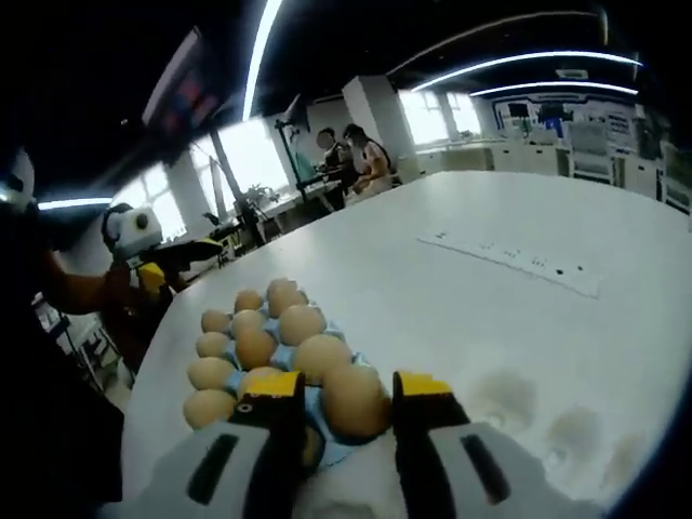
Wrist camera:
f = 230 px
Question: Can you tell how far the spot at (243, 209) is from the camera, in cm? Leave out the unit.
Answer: 79.0

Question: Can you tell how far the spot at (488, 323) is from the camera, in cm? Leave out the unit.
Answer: 16.4

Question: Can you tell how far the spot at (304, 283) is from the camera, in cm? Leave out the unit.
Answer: 34.6

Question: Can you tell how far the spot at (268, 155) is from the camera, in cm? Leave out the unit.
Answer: 370.2

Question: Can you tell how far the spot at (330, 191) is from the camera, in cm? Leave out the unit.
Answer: 217.1

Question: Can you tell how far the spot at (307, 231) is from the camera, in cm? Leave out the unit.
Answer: 62.7

